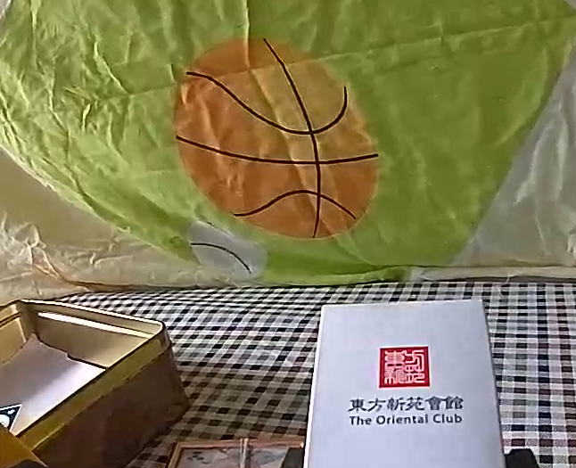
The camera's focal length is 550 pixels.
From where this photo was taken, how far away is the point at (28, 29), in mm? 432
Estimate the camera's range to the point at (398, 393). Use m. 0.109
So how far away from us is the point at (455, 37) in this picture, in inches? 13.7
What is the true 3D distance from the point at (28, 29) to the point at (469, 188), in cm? 40.3
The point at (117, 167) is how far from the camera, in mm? 453
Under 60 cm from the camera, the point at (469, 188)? yes
